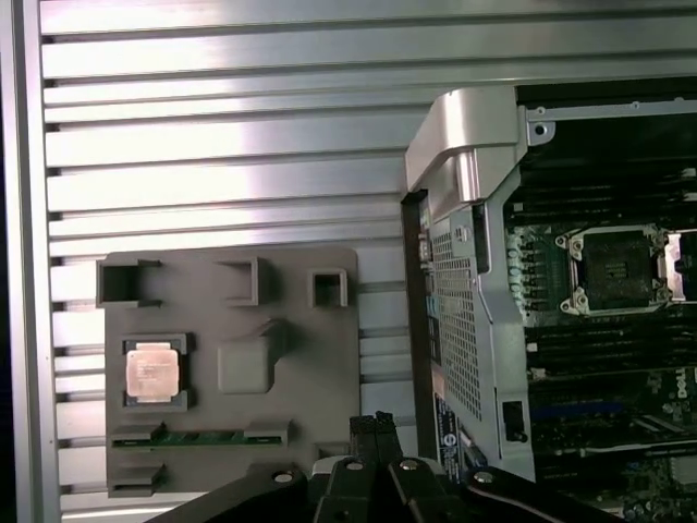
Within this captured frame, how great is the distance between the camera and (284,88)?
0.387 metres

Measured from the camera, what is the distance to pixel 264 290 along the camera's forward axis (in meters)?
0.357

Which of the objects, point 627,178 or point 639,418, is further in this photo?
point 627,178

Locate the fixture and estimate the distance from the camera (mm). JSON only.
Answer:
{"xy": [293, 349], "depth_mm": 374}

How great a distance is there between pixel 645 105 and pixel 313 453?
340 mm

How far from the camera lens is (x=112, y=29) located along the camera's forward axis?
1.264ft

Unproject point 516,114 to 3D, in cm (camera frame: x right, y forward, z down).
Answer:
(8.6, 21.7, -7.6)

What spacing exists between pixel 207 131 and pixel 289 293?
0.532 ft

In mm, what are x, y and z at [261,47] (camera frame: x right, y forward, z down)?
(-76, 387, -197)

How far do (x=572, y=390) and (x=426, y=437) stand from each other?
0.130 meters

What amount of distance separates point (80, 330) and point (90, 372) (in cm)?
3.8

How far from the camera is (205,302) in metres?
0.373

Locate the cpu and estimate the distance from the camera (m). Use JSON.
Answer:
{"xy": [151, 371], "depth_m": 0.355}

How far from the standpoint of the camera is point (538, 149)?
0.225 meters

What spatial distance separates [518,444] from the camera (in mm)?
212

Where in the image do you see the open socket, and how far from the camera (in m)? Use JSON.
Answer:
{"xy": [616, 268], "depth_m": 0.365}

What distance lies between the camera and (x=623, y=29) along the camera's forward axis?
395mm

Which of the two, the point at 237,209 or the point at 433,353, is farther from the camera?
the point at 237,209

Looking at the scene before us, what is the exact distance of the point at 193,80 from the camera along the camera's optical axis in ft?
1.264

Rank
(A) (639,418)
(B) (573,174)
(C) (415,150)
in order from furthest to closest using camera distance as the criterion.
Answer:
(B) (573,174), (A) (639,418), (C) (415,150)
